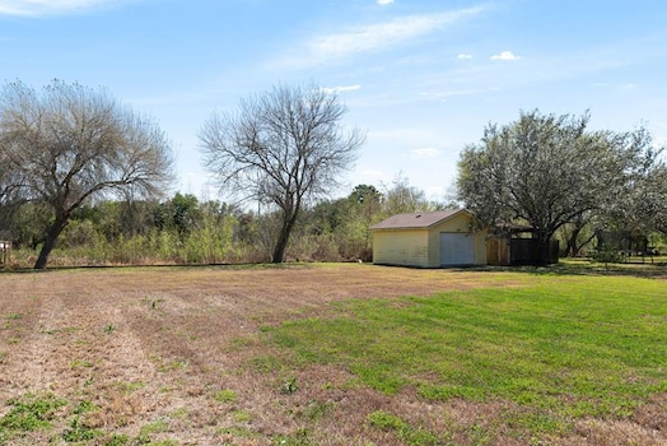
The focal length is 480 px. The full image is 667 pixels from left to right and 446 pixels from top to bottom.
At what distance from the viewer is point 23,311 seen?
8.64 metres

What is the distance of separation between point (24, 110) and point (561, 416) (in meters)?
23.9

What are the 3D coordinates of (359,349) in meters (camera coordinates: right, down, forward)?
(0.32, 1.57, 5.88)

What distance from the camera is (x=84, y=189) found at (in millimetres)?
22699

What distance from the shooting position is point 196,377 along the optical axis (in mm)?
4817

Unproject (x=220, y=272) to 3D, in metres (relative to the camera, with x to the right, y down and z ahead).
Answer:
(-4.86, 2.12, 20.25)

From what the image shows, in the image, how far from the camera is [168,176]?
79.1 ft

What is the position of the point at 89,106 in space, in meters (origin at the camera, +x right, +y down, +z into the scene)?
(-11.39, -5.43, 21.83)

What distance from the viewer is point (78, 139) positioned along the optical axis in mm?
21316

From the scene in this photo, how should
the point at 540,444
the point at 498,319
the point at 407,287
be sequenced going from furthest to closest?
the point at 407,287, the point at 498,319, the point at 540,444

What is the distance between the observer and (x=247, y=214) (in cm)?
2902

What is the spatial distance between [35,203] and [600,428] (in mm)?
24390

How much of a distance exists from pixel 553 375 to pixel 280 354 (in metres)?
2.93

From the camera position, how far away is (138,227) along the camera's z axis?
79.3 ft

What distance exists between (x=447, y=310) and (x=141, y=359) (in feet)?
18.2

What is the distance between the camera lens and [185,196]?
3435 cm

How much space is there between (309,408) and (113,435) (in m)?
1.53

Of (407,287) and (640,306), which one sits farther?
(407,287)

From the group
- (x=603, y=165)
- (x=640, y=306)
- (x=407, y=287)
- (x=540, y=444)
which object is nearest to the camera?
(x=540, y=444)

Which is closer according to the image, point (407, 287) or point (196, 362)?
point (196, 362)

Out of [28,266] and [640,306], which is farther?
[28,266]

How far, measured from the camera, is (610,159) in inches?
927

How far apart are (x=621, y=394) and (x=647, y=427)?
2.38ft
